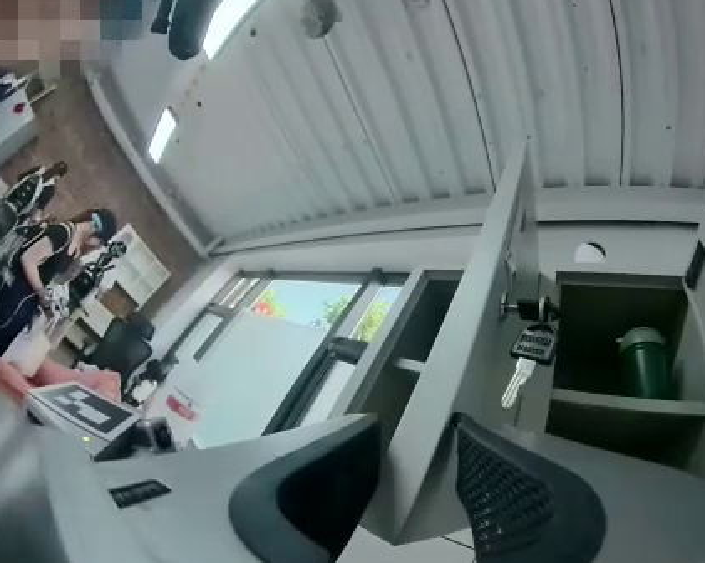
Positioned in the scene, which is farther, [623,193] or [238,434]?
[238,434]

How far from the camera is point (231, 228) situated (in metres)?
3.689

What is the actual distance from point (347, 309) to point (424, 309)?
1.198 m

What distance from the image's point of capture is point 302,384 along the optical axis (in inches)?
56.08

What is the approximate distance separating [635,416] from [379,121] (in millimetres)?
1723

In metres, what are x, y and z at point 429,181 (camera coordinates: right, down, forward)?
(0.475, -0.655, 1.522)

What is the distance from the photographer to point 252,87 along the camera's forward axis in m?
1.735

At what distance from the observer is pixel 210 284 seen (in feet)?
11.247

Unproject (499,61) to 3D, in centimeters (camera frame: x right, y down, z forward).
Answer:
(60.8, -104.9, 82.1)

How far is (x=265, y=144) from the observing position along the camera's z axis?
210.5 centimetres

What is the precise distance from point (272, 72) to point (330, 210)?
1170mm

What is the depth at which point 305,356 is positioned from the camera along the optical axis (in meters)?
1.720

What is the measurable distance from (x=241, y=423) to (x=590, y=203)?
238.7 cm

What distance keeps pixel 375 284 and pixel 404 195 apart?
26.61 inches

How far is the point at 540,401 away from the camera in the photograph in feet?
0.799

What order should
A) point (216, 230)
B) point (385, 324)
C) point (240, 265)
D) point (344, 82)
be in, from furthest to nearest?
1. point (216, 230)
2. point (240, 265)
3. point (344, 82)
4. point (385, 324)

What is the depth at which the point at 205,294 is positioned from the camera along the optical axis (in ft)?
11.061

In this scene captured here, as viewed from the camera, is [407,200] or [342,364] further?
[407,200]

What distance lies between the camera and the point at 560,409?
0.267 meters

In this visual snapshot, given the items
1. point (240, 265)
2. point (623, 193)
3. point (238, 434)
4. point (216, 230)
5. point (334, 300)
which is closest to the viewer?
point (623, 193)

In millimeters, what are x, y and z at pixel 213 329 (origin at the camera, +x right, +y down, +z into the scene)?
(-1604, 523, 2836)

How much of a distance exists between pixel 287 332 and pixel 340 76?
183.4 centimetres

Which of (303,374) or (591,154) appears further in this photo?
(303,374)
